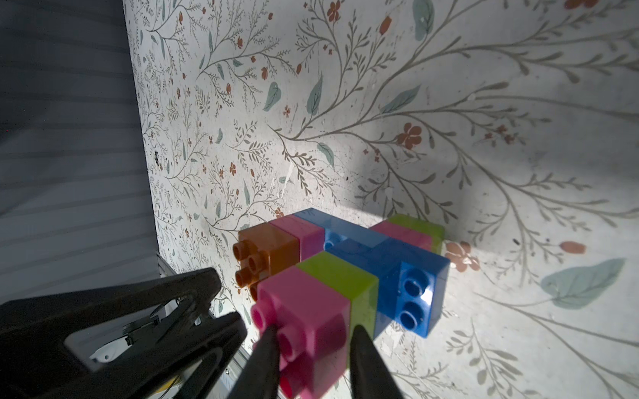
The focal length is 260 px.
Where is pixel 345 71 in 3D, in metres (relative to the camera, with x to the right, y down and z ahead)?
(0.019, -0.090, 0.191)

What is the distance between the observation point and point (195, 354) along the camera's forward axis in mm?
101

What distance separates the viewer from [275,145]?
266mm

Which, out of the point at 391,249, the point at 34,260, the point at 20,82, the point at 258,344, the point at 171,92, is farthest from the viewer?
the point at 34,260

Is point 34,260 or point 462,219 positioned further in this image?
point 34,260

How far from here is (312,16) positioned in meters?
0.203

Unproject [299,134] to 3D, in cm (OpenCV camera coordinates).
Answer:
(-1.9, -5.7, 23.7)

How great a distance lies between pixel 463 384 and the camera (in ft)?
0.557

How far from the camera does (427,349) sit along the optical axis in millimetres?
184

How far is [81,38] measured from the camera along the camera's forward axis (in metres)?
0.549

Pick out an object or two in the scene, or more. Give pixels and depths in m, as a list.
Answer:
- lime-green brick [340,276]: 0.107 m

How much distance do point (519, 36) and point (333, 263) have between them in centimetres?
13.3

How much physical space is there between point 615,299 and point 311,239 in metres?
0.141

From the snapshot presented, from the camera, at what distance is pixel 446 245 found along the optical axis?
0.530 ft

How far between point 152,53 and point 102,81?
212 mm

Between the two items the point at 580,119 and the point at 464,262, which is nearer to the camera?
the point at 580,119

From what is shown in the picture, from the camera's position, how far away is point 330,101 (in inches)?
8.08

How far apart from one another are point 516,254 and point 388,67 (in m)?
0.127
